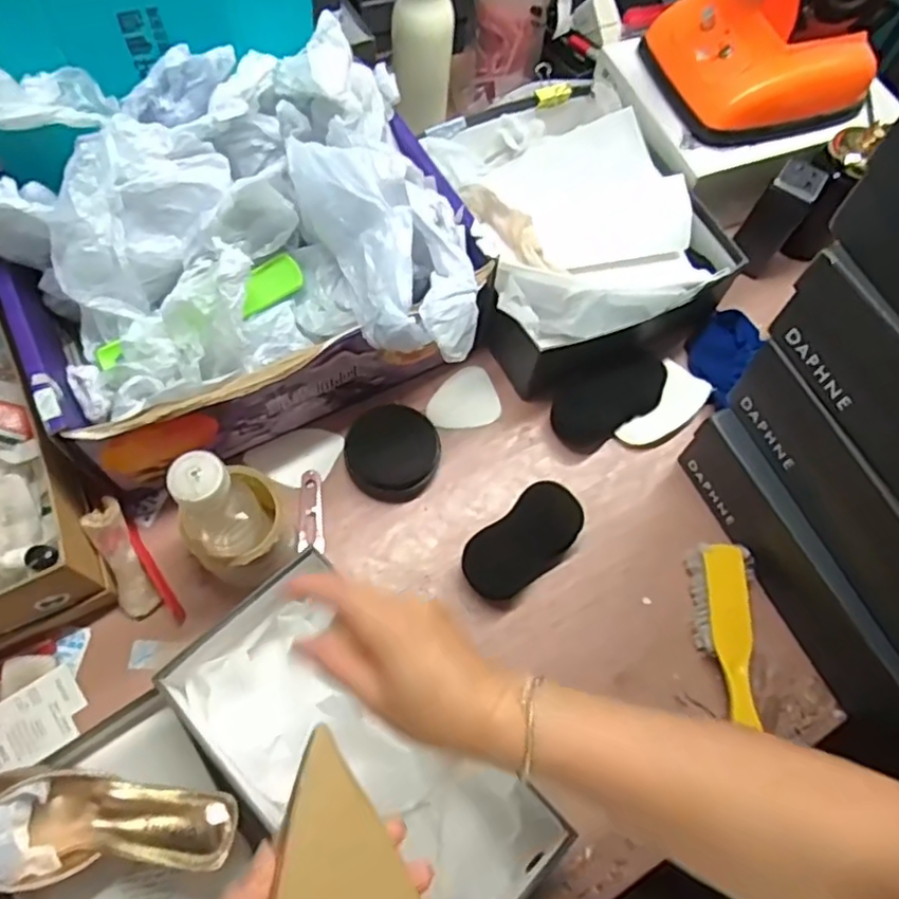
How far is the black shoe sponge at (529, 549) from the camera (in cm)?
64.9
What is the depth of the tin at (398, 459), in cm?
67.5
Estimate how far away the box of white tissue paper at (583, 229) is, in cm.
76.1
